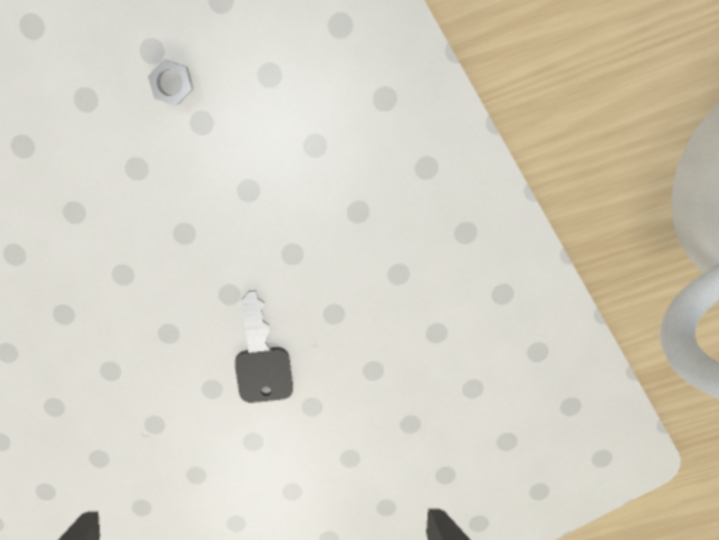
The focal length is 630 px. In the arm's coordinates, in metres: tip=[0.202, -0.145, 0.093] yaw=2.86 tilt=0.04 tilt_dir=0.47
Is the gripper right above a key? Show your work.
Key: at (261, 358)
Going straight down, the gripper lands at: (272, 329)
Error right in the picture ~ -0.004 m
Error up in the picture ~ -0.011 m
Picture right, in the arm's axes = (cos(yaw), sin(yaw)) = (cos(2.86), sin(2.86)) = (-0.961, 0.278)
Picture up, in the arm's axes = (-sin(yaw), cos(yaw)) = (-0.278, -0.961)
Move = error right * picture right + error up * picture up = -0.004 * (-0.961, 0.278) + (-0.011) * (-0.278, -0.961) = (0.007, 0.009) m
Target = tip + move = (0.202, -0.145) + (0.007, 0.009) = (0.209, -0.136) m
Distance to move = sqrt(0.007**2 + 0.009**2) = 0.011 m
Lined up (within 0.02 m)? 0.011 < 0.02, so yes
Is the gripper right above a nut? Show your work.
Nut: at (157, 82)
Going straight down, the gripper lands at: (272, 329)
Error right in the picture ~ -0.038 m
Error up in the picture ~ 0.090 m
Picture right, in the arm's axes = (cos(yaw), sin(yaw)) = (cos(2.86), sin(2.86)) = (-0.961, 0.278)
Picture up, in the arm's axes = (-sin(yaw), cos(yaw)) = (-0.278, -0.961)
Move = error right * picture right + error up * picture up = -0.038 * (-0.961, 0.278) + 0.090 * (-0.278, -0.961) = (0.011, -0.097) m
Target = tip + move = (0.202, -0.145) + (0.011, -0.097) = (0.213, -0.242) m
Distance to move = sqrt(0.011**2 + (-0.097)**2) = 0.098 m
Lined up (within 0.02 m)? 0.098 >= 0.02, so no
